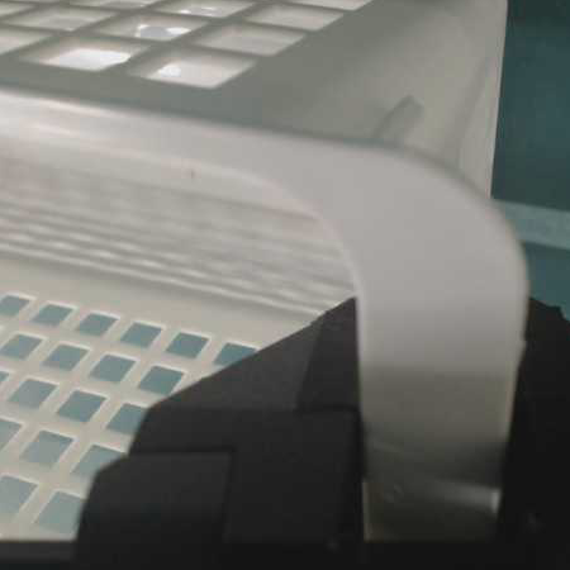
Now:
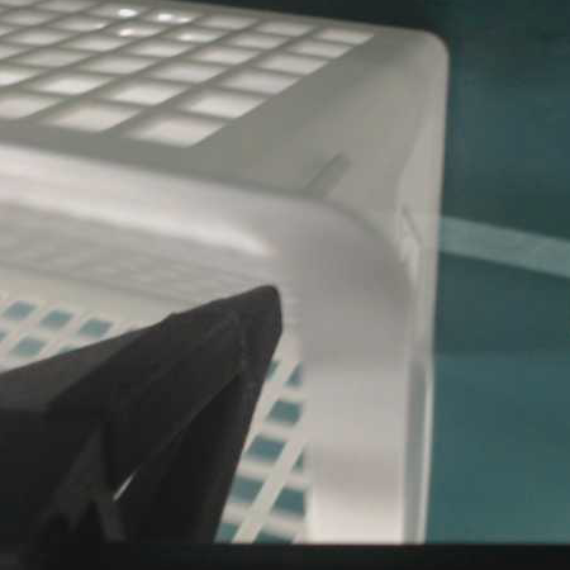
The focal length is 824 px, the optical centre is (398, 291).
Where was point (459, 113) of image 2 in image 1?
[513, 88]
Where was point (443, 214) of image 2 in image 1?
[492, 195]
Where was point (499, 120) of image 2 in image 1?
[558, 95]
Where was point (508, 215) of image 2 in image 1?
[566, 197]
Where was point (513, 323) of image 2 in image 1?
out of view
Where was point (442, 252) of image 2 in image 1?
hidden
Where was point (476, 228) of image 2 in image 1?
[531, 211]
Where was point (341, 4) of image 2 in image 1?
out of view
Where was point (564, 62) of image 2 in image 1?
out of view
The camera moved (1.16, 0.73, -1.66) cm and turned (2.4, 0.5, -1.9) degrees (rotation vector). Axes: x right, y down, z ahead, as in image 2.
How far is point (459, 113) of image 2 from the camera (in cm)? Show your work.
Same point in image 1: (513, 88)
Lens distortion: small
With the camera's turn undone = (513, 88) rotated by (-2.4, -0.5, 1.9) degrees = (511, 128)
Disparity in x = 511 - 459 = 52 px
Pixels from centre = 511 - 398 = 113 px
Depth = (focal length × move right - pixels from centre × move ahead) / disparity = (824 × 1.16 - 113 × (-1.66)) / 52 = (955.84 - (-187.58)) / 52 = 1143.42 / 52 = 22.0 cm
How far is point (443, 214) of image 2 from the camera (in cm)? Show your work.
Same point in image 1: (492, 195)
Lens distortion: small
With the camera's turn undone = (492, 195) rotated by (-2.4, -0.5, 1.9) degrees = (487, 233)
Disparity in x = 487 - 443 = 44 px
Pixels from centre = 487 - 398 = 89 px
Depth = (focal length × move right - pixels from centre × move ahead) / disparity = (824 × 1.16 - 89 × (-1.66)) / 44 = (955.84 - (-147.74)) / 44 = 1103.58 / 44 = 25.1 cm
